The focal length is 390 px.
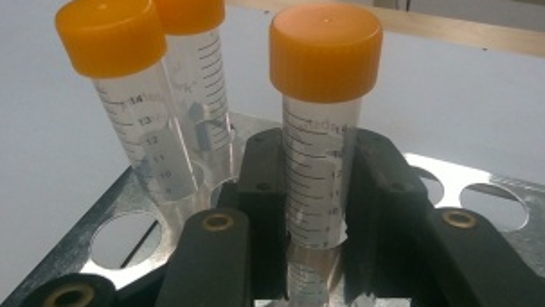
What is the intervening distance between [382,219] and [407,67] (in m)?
0.260

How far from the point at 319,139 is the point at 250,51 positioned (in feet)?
0.885

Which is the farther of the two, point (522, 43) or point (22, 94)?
point (522, 43)

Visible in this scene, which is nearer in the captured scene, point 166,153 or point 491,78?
point 166,153

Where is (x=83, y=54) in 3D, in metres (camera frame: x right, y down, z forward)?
(-0.038, -0.020, 0.082)

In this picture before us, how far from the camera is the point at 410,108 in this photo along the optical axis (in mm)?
268

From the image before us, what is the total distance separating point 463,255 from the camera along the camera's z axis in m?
0.061

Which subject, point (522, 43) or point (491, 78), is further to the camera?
point (522, 43)

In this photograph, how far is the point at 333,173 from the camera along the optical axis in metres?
0.083

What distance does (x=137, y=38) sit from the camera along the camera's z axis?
8.2 cm

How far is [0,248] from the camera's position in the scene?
19.2 cm

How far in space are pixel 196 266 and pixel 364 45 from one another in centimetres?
4.4

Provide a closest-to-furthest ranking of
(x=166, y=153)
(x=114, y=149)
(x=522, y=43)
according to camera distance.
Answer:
(x=166, y=153) < (x=114, y=149) < (x=522, y=43)

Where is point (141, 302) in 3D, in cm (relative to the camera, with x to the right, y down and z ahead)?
(-2.4, 2.7, 7.1)

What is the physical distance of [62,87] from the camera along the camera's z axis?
296 millimetres

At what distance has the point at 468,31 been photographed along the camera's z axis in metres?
0.394

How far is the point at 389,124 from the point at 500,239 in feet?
0.645

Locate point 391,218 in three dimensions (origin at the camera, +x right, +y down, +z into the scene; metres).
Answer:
(0.023, 0.013, 0.076)

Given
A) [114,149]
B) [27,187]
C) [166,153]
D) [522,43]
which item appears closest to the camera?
[166,153]

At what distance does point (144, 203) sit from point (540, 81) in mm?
307

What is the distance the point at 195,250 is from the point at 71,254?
0.143 ft

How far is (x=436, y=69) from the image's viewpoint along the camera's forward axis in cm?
30.6

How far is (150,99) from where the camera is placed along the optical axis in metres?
0.093
